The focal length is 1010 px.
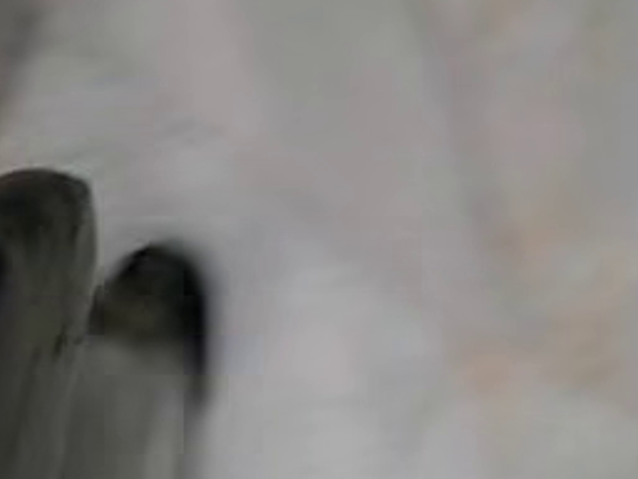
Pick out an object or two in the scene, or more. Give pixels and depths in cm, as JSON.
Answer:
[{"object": "marble floor", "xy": [510, 26], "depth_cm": 62.0}]

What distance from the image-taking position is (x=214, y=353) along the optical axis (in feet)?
2.089

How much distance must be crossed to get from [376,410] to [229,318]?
0.109 m

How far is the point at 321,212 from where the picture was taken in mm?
627

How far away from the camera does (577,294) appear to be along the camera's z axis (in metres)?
0.641

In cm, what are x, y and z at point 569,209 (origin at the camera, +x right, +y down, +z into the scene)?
(15.5, -1.9, 63.4)

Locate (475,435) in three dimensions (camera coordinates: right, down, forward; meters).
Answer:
(0.098, 0.122, 0.650)

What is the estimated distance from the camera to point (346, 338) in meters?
0.638

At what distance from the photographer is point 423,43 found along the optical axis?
2.027 feet

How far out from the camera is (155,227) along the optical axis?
2.044 ft

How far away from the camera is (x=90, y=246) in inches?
3.90

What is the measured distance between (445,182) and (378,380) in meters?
0.131

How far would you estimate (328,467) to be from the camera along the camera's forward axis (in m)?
0.649
